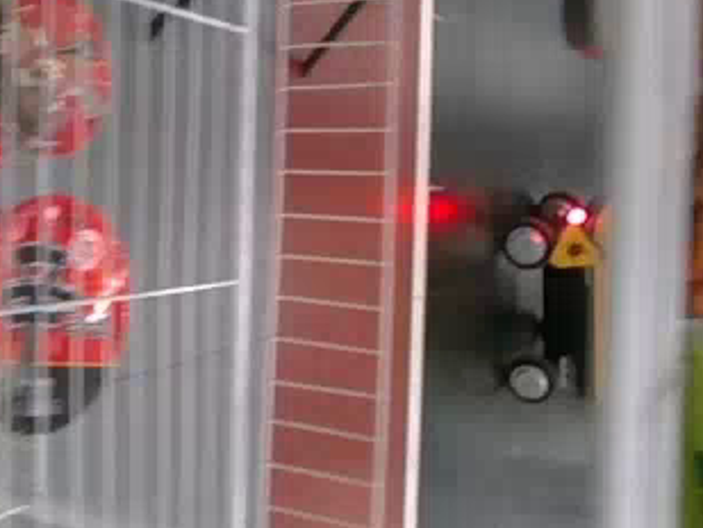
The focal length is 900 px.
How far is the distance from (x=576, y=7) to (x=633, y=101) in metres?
0.92

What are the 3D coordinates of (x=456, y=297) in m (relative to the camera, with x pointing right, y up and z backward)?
(0.342, -0.107, -3.116)

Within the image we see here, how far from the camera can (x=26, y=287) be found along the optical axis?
0.49 m

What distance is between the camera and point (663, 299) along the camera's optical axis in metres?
0.27

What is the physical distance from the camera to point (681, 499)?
1.247 ft

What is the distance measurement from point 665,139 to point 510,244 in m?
3.28

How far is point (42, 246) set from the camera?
0.49m

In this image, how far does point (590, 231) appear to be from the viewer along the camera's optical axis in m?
3.34

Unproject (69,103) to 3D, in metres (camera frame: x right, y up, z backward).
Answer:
(-0.166, 0.095, -0.509)

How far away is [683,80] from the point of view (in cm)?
26.9

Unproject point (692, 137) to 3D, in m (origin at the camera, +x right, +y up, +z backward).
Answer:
(0.101, 0.039, -0.282)

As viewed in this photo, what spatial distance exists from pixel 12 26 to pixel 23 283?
0.14m

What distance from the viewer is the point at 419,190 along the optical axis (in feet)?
8.82

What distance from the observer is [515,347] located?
378.6 cm

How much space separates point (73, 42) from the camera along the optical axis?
509 millimetres
